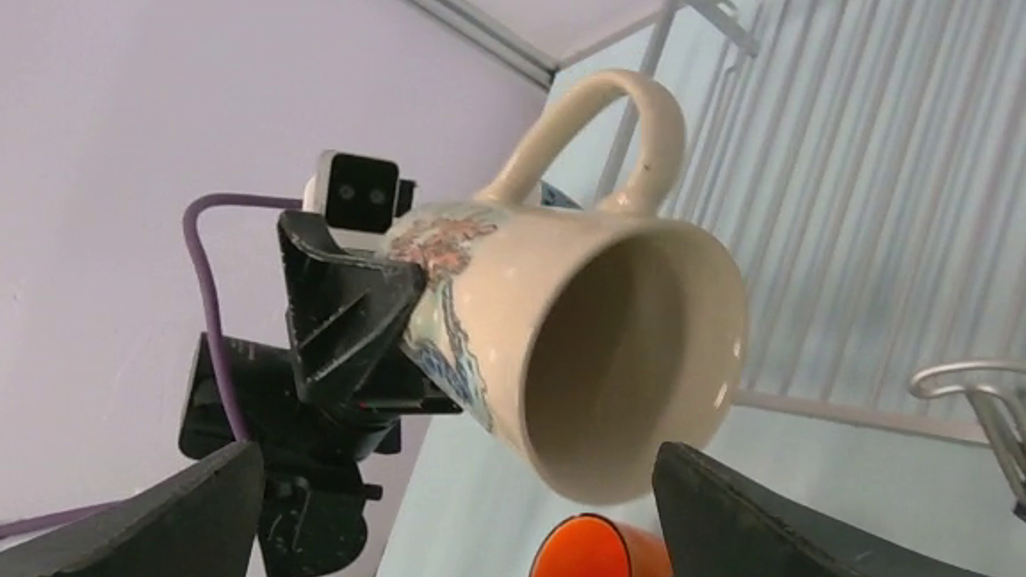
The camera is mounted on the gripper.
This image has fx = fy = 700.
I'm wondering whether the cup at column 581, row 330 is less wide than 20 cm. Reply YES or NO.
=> YES
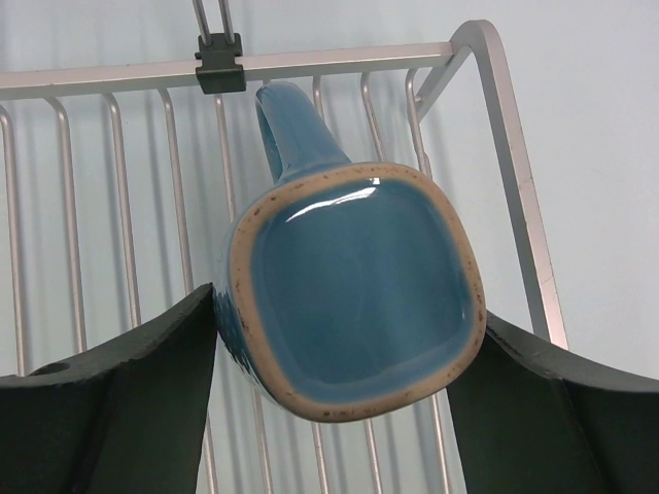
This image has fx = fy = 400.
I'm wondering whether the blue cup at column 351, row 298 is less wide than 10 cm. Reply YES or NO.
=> YES
